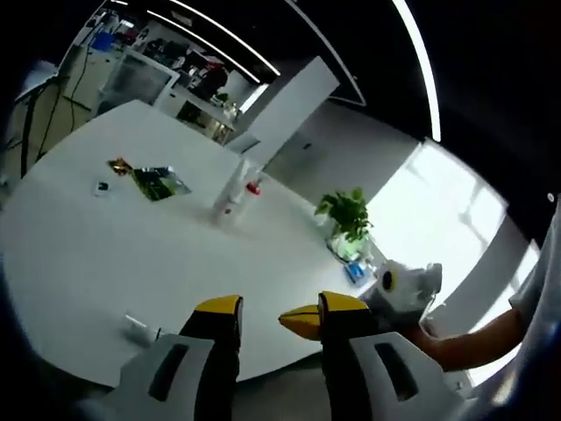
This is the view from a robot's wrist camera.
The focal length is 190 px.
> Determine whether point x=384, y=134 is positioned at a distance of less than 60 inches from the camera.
no
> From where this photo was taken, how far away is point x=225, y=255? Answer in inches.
15.8 inches
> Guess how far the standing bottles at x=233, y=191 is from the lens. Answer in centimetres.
44.1 centimetres
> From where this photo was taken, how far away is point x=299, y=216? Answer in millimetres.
1114 millimetres
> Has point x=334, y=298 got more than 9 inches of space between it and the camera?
no
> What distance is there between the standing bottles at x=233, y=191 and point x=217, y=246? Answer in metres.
0.138 metres
